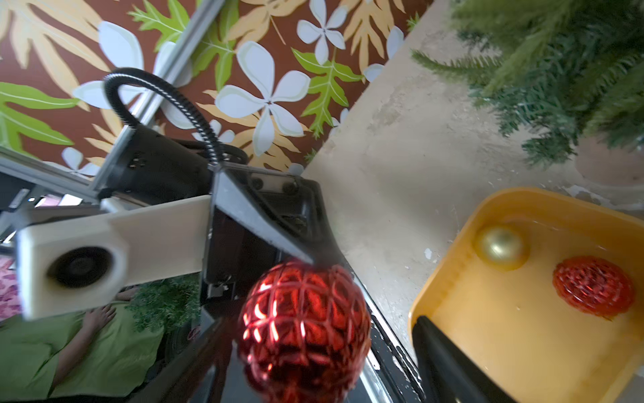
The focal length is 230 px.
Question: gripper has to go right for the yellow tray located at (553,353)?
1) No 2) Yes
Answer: 2

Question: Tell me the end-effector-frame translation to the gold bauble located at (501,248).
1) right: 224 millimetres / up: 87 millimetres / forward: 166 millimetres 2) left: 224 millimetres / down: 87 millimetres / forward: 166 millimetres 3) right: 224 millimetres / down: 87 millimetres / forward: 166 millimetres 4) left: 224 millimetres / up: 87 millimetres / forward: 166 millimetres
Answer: 3

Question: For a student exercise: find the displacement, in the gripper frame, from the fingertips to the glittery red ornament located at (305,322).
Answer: left: 6 millimetres / up: 18 millimetres / back: 11 millimetres

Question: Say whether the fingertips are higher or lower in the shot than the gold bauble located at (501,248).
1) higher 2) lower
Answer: 2

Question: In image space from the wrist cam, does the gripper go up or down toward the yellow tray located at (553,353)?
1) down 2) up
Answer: 1

